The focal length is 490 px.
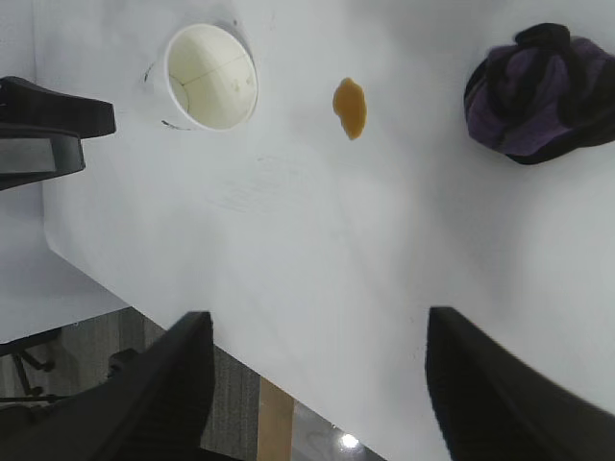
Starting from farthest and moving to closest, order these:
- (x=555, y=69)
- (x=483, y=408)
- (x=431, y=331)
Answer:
(x=555, y=69), (x=431, y=331), (x=483, y=408)

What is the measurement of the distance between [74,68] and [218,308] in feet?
1.233

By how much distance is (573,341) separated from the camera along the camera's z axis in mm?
289

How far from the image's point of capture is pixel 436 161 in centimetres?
33.2

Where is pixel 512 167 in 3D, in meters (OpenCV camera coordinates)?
(0.123, -0.032, 0.301)

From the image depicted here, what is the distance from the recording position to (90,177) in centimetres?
62.8

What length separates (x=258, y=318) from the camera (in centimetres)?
45.5

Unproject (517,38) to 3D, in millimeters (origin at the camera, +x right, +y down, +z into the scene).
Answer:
(119, -104, 287)

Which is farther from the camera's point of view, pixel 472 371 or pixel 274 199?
pixel 274 199

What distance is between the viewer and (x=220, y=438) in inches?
72.36

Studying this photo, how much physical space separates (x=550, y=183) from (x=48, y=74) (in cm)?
65.2

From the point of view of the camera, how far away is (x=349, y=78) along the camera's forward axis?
0.369 m

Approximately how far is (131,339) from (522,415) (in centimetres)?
243.0

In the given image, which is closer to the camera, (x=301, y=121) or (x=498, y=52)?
(x=498, y=52)

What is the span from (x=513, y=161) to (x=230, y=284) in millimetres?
284

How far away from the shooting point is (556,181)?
0.940 ft

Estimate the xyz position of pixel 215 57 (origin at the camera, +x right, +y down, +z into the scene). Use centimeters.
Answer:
(-8.8, -15.2, 46.1)

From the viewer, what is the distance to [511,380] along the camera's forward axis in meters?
0.085

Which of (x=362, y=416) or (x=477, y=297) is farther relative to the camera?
(x=362, y=416)

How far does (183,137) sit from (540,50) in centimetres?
35.0

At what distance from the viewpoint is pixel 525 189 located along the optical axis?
298 millimetres

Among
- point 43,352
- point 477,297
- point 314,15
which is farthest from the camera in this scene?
point 43,352

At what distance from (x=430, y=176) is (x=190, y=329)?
259mm
